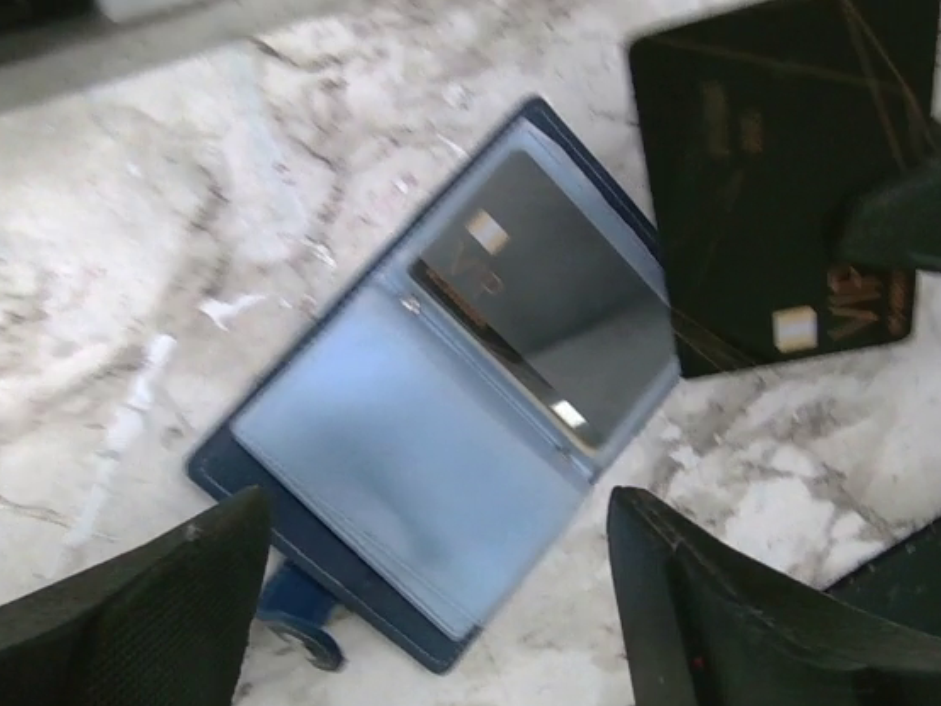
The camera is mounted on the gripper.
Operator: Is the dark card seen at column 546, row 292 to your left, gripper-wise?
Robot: No.
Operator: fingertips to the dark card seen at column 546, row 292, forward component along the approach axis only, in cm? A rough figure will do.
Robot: About 10 cm.
